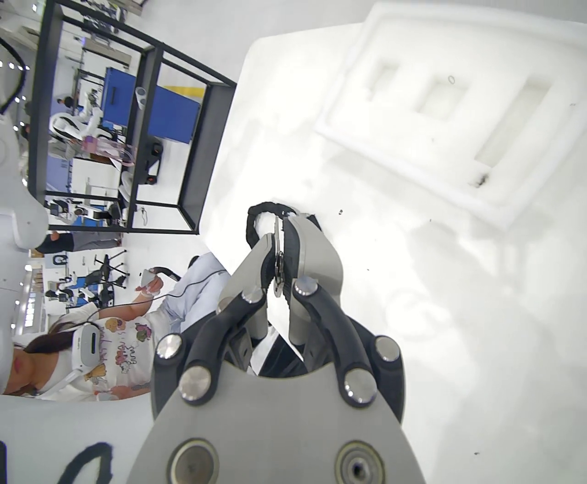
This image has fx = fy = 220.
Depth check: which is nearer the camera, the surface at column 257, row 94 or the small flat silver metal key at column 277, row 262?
The small flat silver metal key at column 277, row 262
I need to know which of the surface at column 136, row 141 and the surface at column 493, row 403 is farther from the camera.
The surface at column 136, row 141
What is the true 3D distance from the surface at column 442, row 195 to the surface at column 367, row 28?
0.271 m
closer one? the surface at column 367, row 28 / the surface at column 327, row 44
The surface at column 367, row 28
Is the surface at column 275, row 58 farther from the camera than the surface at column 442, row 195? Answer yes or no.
Yes
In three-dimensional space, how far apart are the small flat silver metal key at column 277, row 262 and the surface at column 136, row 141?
1.092 m
